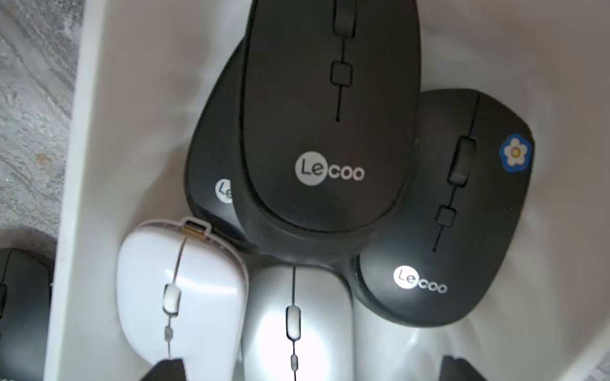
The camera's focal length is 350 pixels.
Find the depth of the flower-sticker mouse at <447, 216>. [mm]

128

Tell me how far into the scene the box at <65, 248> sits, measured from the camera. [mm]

117

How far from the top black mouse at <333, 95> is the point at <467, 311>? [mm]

99

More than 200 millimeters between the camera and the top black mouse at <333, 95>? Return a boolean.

false

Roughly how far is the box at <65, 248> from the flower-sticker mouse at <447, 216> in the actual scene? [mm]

130

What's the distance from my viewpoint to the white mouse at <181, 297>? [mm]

141

